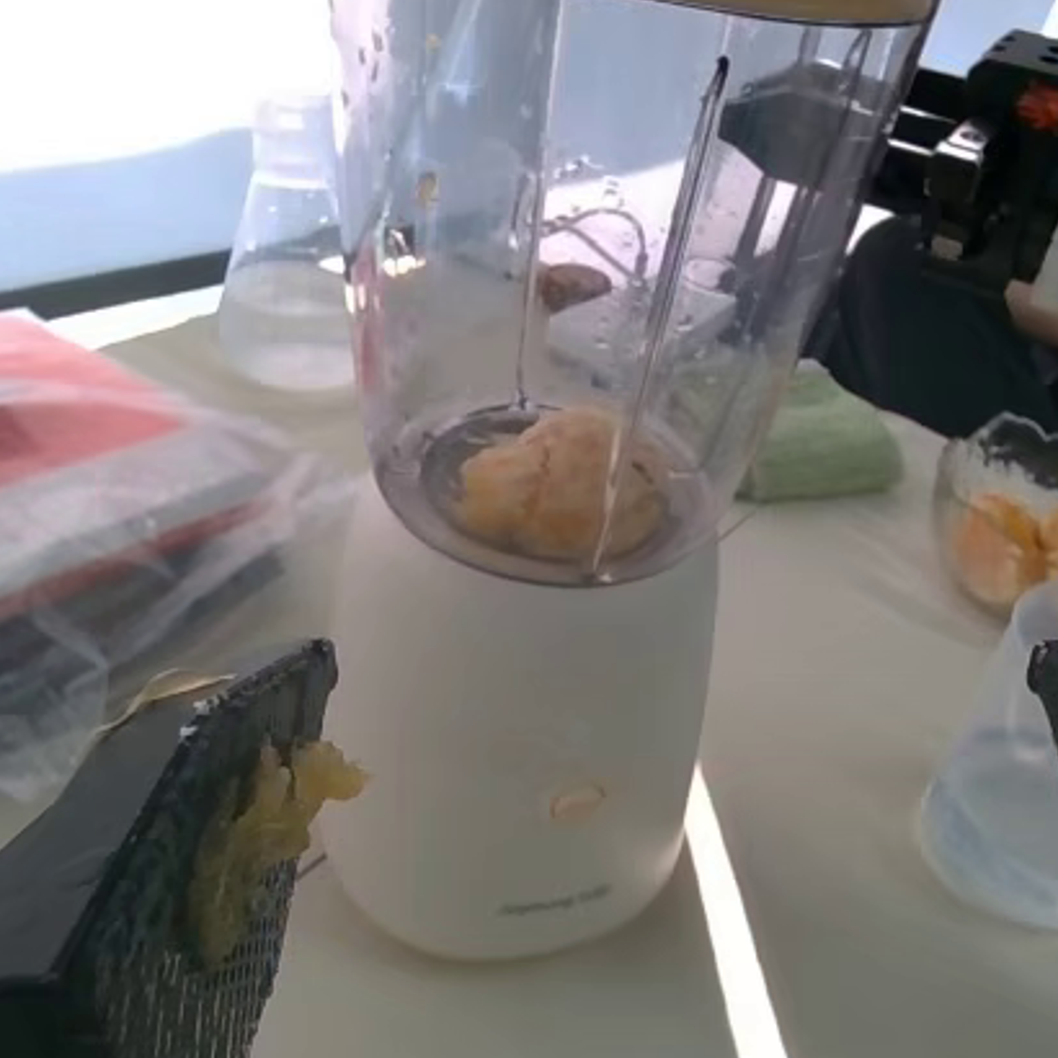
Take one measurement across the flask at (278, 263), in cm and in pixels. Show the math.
Physical span: about 16.4 cm
Edges: (264, 98), (289, 392)
Span in pixels = sqrt((289 - 264)^2 + (392 - 98)^2) = 295 px
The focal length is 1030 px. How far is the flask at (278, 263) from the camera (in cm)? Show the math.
Distance from the camera = focal length * physical span / span in pixels = 1030 * 16.4 / 295 = 57.3 cm
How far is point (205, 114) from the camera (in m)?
0.810
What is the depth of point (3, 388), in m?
0.461
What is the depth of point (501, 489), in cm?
26.3
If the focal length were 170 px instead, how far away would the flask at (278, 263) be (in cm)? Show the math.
Distance from the camera = focal length * physical span / span in pixels = 170 * 16.4 / 295 = 9.5 cm
